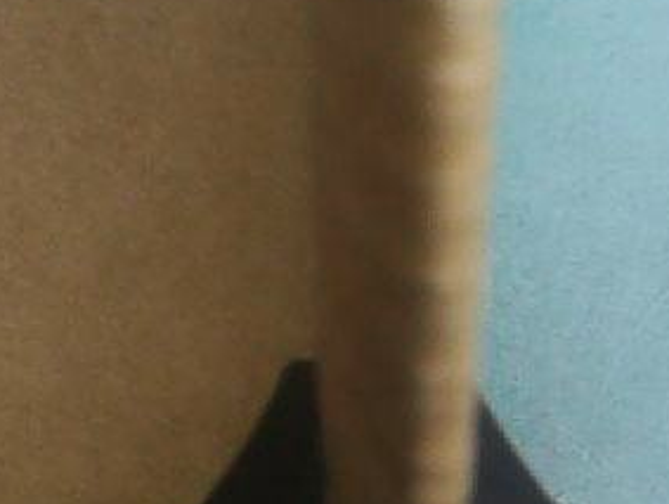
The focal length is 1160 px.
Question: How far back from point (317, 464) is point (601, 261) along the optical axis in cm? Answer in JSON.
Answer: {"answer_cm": 31.0}

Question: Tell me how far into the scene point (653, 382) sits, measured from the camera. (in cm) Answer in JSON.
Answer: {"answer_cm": 39.3}

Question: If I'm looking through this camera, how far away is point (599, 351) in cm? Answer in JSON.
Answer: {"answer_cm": 39.8}

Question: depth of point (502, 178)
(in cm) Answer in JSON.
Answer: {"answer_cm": 41.9}

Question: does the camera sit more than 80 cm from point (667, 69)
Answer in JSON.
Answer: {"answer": false}

